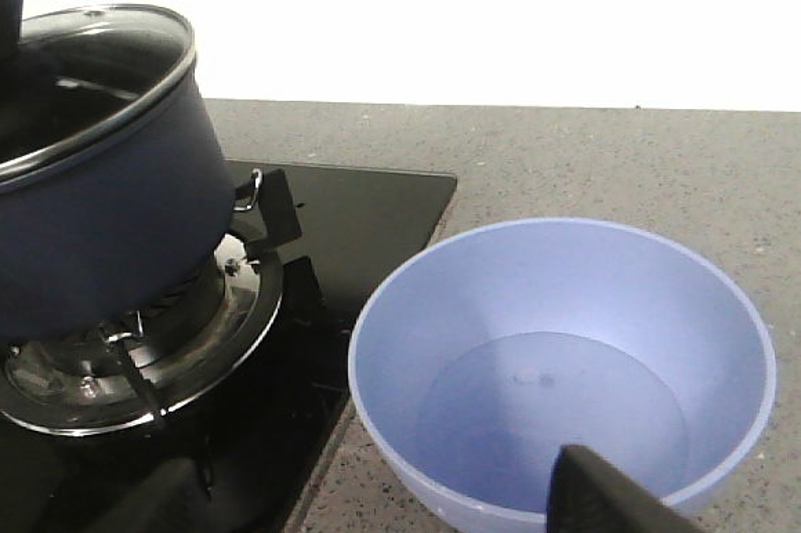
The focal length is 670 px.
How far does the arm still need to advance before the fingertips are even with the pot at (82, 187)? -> about 17.3 centimeters
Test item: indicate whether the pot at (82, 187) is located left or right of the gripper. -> left
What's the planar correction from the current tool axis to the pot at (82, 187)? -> 11.4 centimeters left; 2.5 centimeters up
